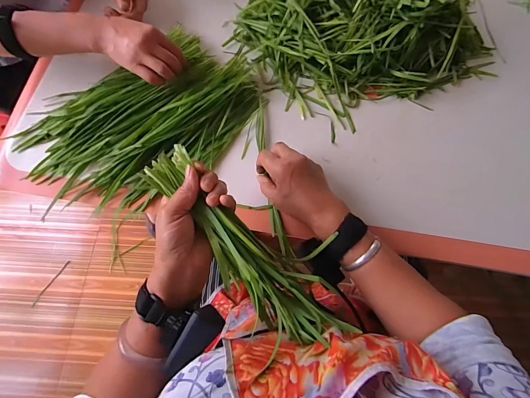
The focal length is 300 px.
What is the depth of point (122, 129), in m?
0.454
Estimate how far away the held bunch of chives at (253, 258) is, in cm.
32.4
